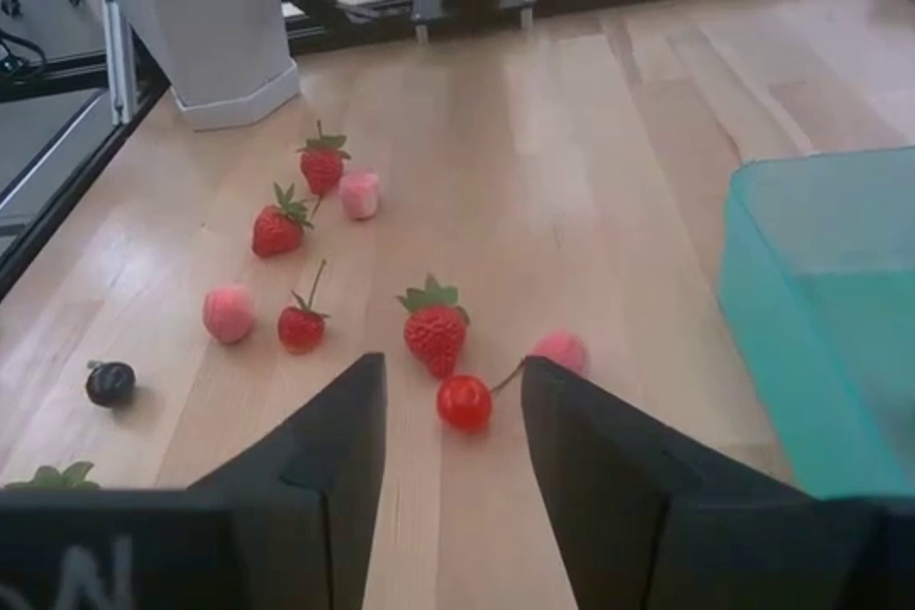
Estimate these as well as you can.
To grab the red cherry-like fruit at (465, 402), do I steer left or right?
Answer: right
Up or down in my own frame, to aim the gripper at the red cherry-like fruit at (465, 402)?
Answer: down
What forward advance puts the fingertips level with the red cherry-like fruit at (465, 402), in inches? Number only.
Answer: 4.7
